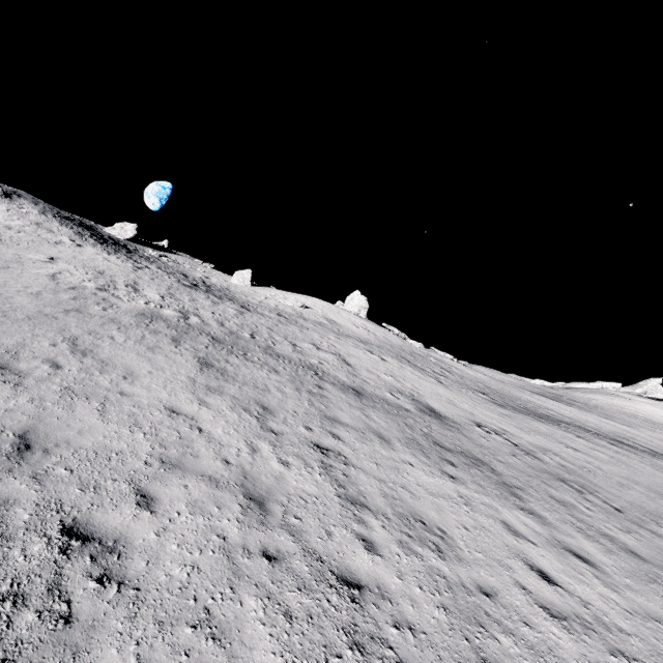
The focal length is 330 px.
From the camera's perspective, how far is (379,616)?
4.99 m

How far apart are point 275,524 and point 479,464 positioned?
28.2 ft

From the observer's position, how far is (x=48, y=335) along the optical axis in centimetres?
1044

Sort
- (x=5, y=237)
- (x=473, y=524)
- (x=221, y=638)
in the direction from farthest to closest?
(x=5, y=237) → (x=473, y=524) → (x=221, y=638)

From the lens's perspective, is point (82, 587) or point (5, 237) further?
point (5, 237)

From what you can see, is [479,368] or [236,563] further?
[479,368]

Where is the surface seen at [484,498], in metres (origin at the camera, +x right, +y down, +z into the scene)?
(4.41, 4.83, 9.57)

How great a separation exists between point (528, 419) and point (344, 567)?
69.5 ft

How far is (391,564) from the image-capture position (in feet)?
20.0

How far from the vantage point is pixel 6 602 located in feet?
11.8

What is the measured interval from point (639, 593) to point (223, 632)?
939 centimetres

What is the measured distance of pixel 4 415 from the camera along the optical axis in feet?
21.1

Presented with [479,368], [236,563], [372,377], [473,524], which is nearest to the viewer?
[236,563]

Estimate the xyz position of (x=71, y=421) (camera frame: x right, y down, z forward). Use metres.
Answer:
(-5.44, 1.88, 6.95)

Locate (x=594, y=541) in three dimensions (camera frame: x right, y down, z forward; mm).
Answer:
(7278, 5814, 9188)

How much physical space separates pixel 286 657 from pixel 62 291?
674 inches

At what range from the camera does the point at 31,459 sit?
18.5ft

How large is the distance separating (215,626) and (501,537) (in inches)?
273

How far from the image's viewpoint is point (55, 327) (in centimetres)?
1115

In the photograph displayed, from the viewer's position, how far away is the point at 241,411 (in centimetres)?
997

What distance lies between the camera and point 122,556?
4.54m

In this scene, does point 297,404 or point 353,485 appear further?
point 297,404

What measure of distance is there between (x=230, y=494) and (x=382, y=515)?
3384mm
